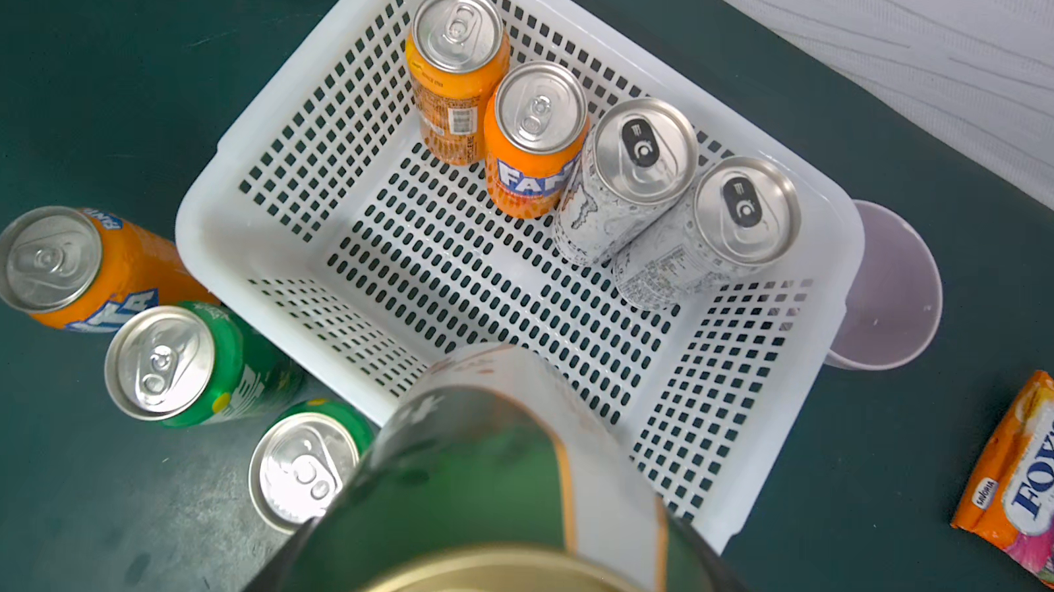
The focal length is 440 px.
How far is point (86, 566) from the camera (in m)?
0.314
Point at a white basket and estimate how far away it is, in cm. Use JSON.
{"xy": [194, 230], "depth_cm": 25.1}
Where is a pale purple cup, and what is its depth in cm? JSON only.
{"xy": [886, 289], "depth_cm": 34.3}
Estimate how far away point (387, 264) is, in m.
0.359
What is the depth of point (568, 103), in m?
0.261
